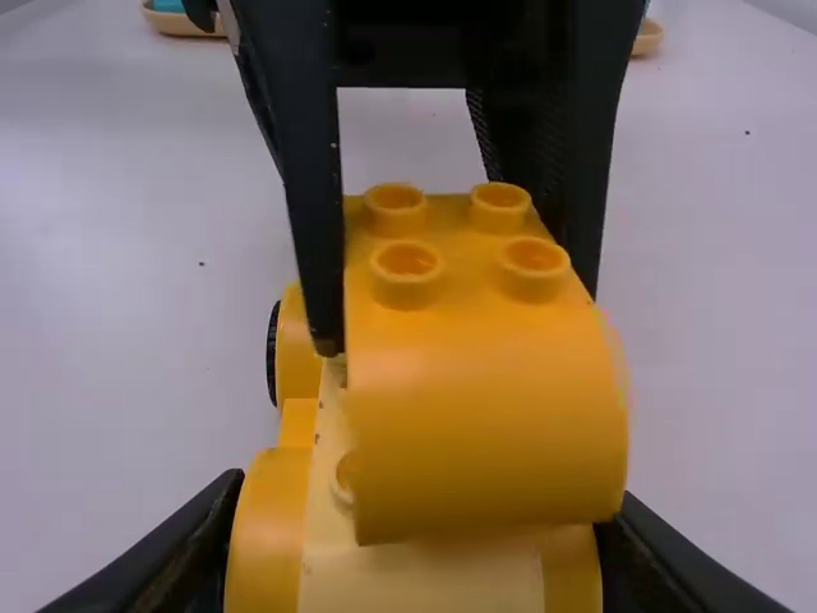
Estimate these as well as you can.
how much the gripper must go left-right, up-down and front-back for touching the black wheel at column 273, row 318? [cm] -> left: 3.1; up: 2.3; forward: 2.9
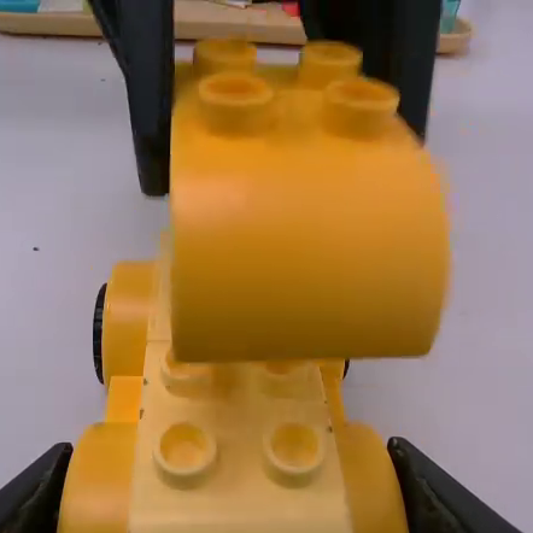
how much the gripper must go left-right, up-down and front-back for touching the black wheel at column 103, row 290? [cm] -> left: 3.1; up: 2.4; forward: 3.2
